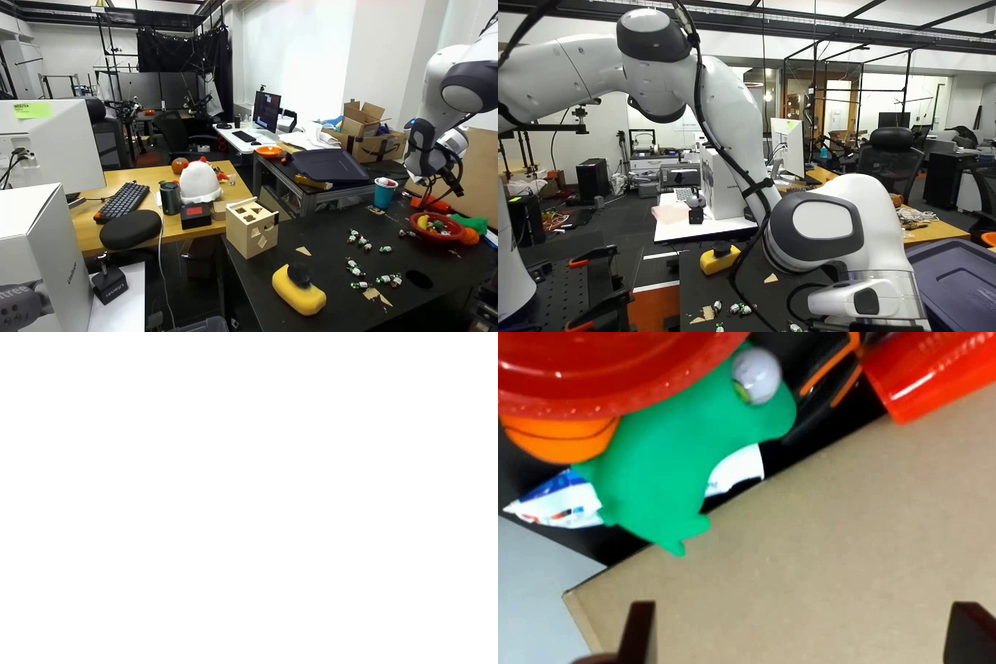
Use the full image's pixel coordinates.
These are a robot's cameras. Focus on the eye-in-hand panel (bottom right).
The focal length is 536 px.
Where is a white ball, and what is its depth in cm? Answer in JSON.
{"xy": [757, 376], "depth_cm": 27.4}
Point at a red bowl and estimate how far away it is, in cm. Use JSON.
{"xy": [561, 374], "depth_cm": 24.6}
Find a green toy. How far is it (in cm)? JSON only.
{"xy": [666, 454], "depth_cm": 29.3}
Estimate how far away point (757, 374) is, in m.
0.27
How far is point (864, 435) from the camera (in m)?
0.36
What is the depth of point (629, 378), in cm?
24.7
